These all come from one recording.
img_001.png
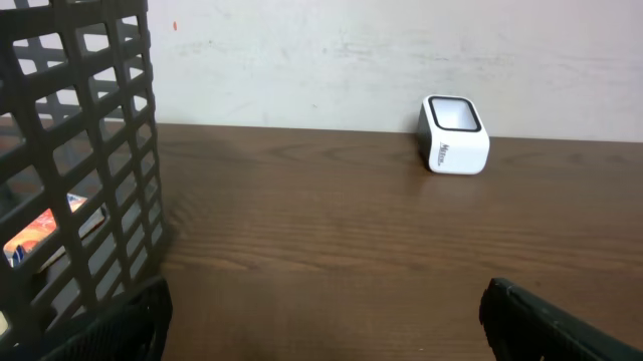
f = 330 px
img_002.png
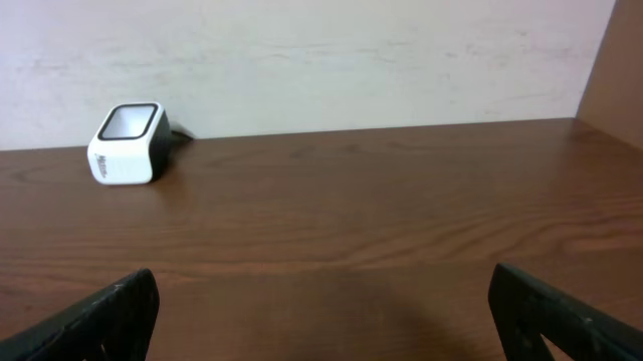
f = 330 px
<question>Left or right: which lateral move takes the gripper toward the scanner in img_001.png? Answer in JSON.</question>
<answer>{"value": "right"}</answer>
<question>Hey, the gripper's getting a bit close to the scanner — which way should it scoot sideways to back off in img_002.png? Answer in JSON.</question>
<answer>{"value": "right"}</answer>
